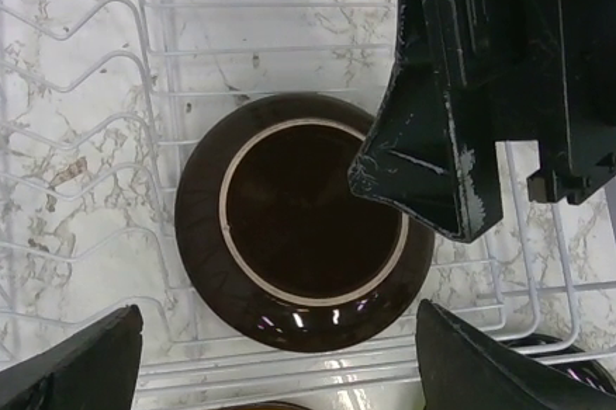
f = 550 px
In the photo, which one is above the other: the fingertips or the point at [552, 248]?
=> the point at [552, 248]
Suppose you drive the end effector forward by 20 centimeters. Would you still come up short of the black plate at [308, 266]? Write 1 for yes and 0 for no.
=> 0
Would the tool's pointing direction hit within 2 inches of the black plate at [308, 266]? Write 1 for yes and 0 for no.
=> 0
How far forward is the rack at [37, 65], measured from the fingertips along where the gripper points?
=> 23.6 centimeters
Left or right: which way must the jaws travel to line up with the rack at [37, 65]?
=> left
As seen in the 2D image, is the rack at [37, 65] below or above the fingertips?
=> above
